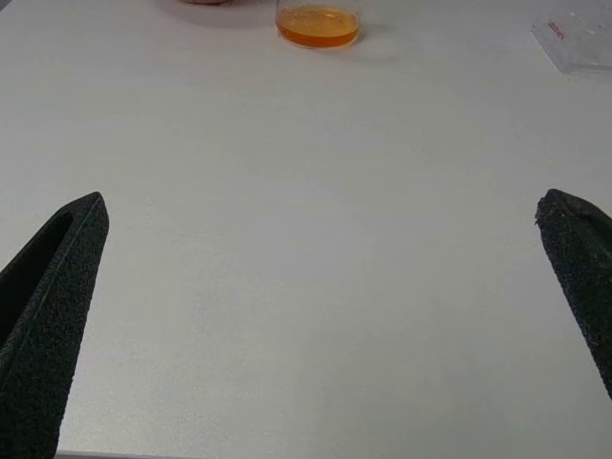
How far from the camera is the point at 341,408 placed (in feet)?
0.741

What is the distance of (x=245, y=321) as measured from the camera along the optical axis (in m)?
0.253

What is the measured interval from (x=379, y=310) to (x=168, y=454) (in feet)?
0.380

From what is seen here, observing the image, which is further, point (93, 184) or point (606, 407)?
point (93, 184)

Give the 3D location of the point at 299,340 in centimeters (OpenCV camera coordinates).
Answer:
(-0.3, 5.1, 24.8)

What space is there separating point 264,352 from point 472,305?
107mm

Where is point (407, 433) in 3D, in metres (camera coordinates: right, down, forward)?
(0.041, 0.082, 0.220)

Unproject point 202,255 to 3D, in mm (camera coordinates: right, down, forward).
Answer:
(-54, 14, 280)

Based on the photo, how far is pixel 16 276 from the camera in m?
0.090

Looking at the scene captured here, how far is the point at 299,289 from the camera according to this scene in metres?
0.270

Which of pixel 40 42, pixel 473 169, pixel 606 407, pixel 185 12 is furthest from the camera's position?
pixel 185 12

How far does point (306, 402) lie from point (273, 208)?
120 mm

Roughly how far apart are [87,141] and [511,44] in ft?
1.204

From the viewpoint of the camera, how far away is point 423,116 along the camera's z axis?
1.290 feet

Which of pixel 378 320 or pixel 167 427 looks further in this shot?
pixel 378 320

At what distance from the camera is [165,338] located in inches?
9.56

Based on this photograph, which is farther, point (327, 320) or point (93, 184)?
point (93, 184)

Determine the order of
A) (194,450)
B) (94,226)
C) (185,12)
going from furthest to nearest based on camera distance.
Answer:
1. (185,12)
2. (194,450)
3. (94,226)

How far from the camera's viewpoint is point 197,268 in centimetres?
27.4

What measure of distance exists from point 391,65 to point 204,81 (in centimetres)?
15.2

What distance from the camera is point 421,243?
0.983 ft

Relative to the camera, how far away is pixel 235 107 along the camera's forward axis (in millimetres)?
383

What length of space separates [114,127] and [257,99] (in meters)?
0.103
